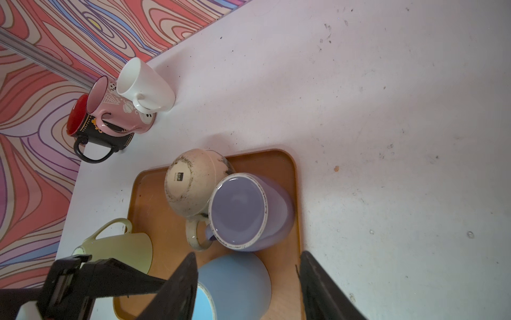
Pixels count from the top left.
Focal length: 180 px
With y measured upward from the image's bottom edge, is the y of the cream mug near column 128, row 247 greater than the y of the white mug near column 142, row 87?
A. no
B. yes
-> A.
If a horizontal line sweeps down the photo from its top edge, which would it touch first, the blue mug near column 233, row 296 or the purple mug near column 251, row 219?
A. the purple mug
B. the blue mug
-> A.
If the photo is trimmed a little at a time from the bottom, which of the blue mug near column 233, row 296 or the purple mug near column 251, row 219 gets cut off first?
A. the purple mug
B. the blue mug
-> B.
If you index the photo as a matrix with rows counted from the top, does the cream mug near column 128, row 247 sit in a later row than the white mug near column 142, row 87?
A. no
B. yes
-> B.
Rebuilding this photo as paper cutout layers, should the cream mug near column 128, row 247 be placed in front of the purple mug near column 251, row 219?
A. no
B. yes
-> A.
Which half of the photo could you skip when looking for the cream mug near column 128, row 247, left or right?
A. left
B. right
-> B.
